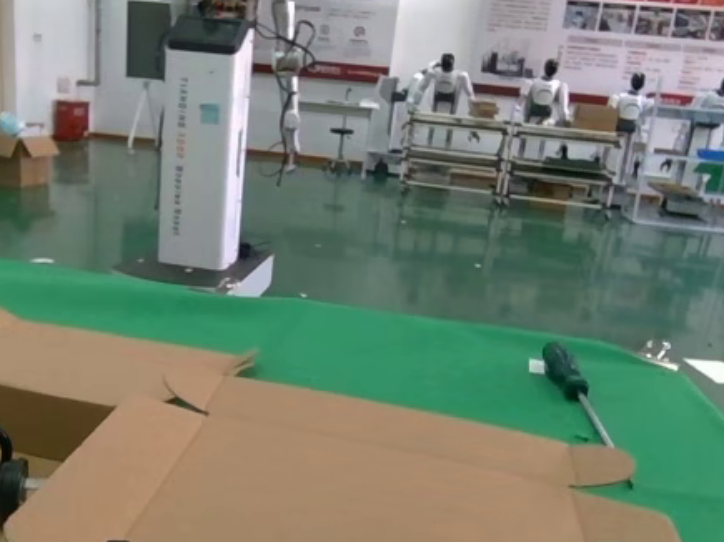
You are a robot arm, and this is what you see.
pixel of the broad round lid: no broad round lid visible
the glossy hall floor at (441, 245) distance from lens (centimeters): 439
